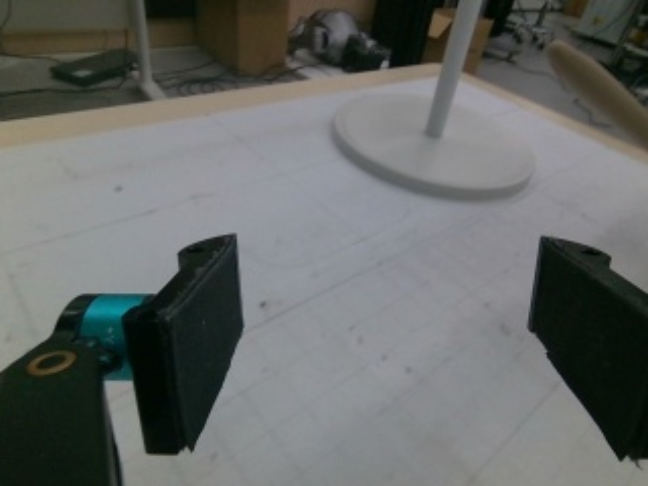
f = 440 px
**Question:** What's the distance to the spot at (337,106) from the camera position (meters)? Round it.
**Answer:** around 0.50 m

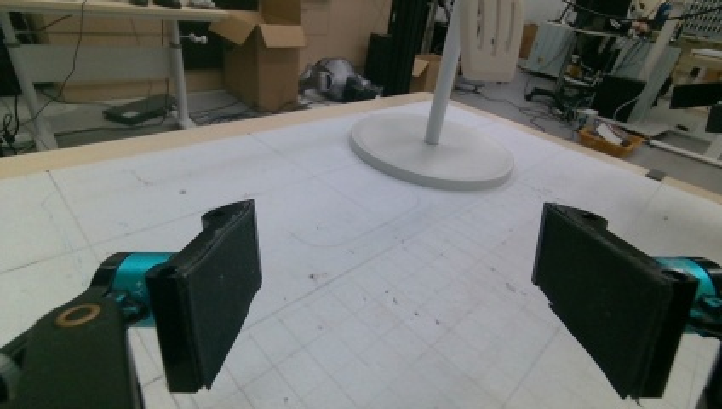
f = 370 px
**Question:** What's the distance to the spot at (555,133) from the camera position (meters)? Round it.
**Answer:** around 2.82 m

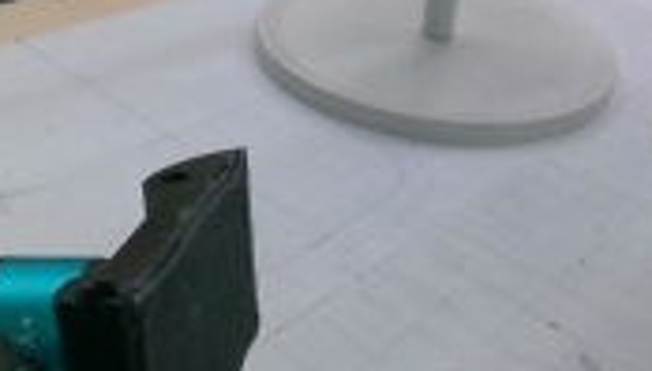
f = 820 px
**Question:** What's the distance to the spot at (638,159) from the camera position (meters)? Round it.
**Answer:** around 0.39 m

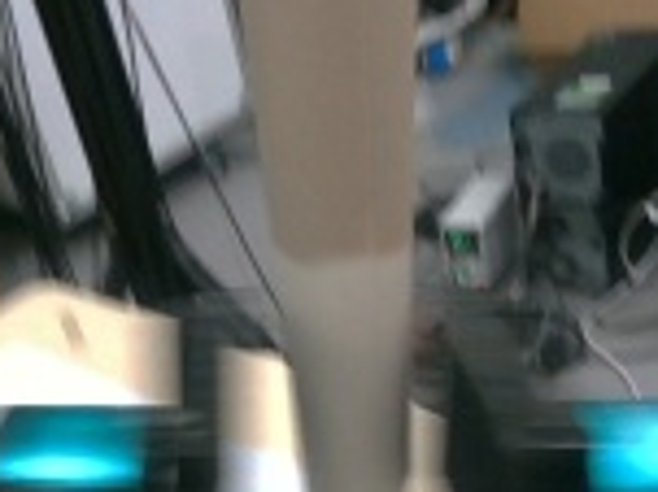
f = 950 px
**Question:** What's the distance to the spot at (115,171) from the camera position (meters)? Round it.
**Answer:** around 1.57 m

